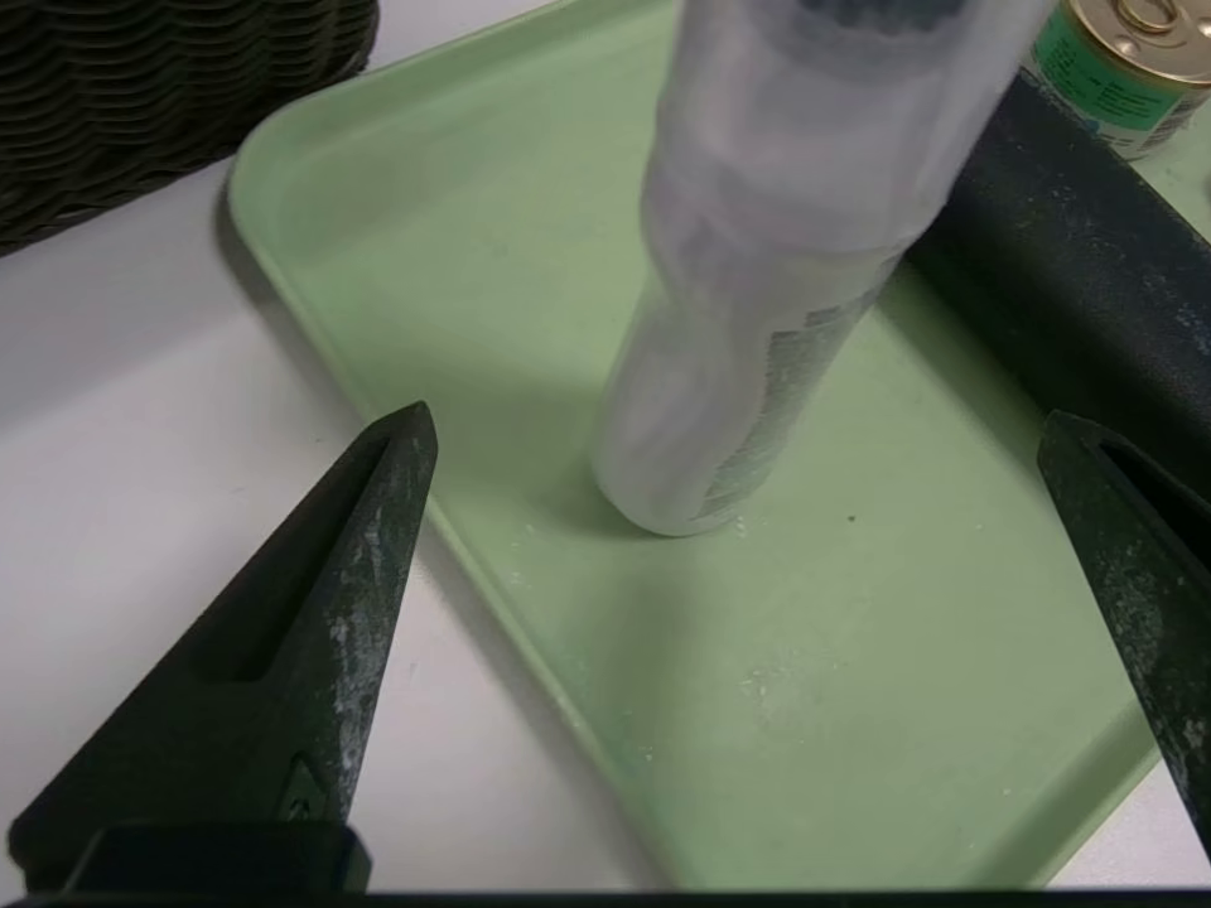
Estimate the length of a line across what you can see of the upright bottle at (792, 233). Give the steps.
Physical size ≈ 3.6 cm
Endpoints: (649, 154), (884, 284)
Apparent size = √((884 - 649)² + (284 - 154)²) = 269 px
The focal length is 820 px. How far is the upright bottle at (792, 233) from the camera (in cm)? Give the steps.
Depth = focal length · physical size / apparent size = 820 · 3.6 / 269 = 11.0 cm
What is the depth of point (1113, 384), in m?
0.203
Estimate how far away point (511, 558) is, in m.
0.194
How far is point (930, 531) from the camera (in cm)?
21.3
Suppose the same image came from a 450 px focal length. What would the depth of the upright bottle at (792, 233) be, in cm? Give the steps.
Depth = focal length · physical size / apparent size = 450 · 3.6 / 269 = 6.0 cm
